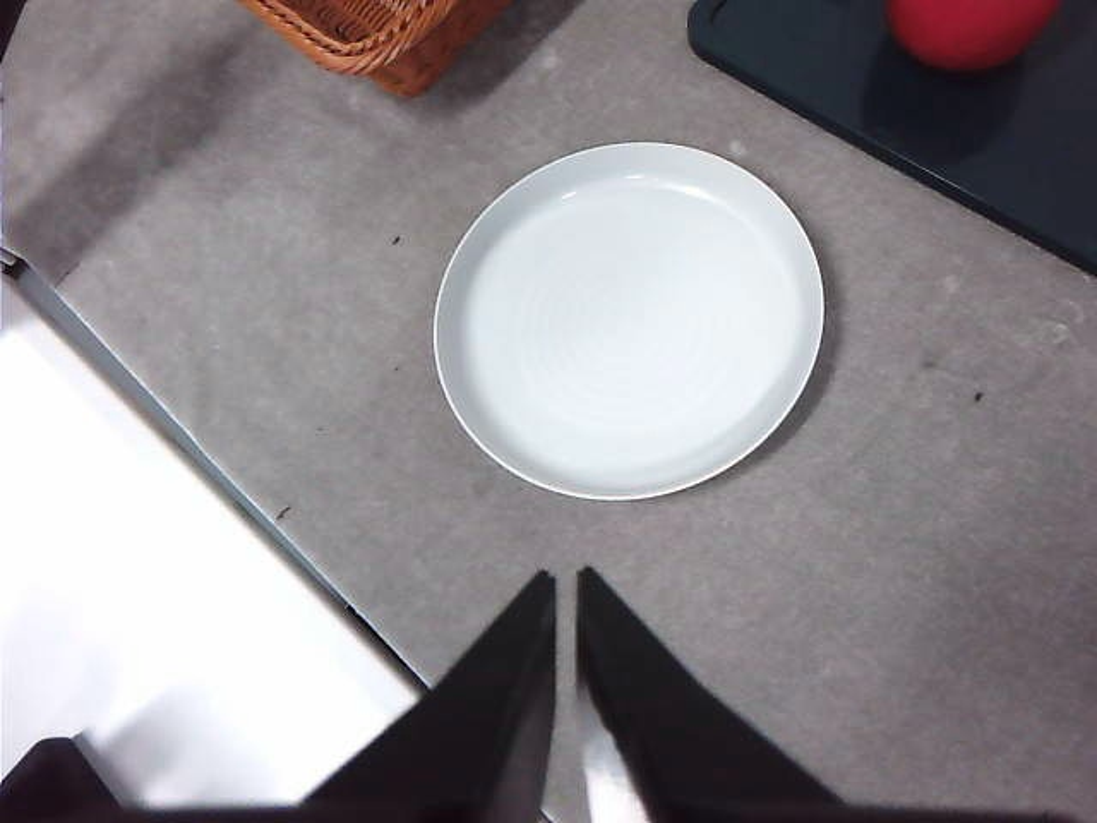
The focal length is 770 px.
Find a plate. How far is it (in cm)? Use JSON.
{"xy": [629, 319], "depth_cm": 38.1}
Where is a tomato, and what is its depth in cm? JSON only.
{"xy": [964, 28], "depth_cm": 34.2}
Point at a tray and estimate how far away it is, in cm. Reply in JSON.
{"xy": [926, 120], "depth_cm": 38.0}
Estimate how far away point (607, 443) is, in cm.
36.4
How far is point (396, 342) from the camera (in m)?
0.408
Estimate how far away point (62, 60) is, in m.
0.533
